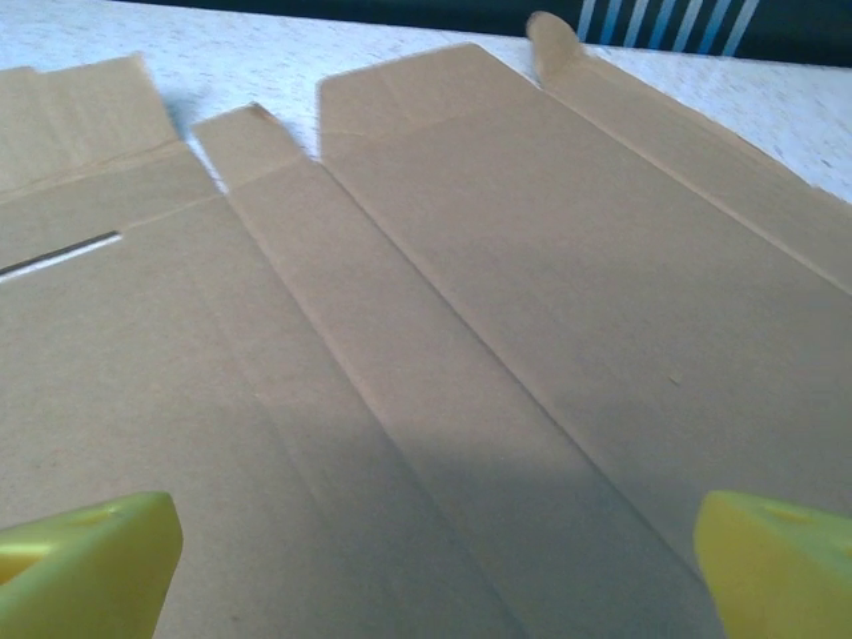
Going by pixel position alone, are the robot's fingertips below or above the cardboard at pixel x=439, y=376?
below

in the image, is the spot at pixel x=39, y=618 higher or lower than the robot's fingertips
lower

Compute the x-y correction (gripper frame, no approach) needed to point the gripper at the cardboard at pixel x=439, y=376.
3 millimeters right; 34 millimeters down

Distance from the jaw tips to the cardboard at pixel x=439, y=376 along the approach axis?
102 millimeters

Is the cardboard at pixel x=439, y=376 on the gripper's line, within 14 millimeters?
no

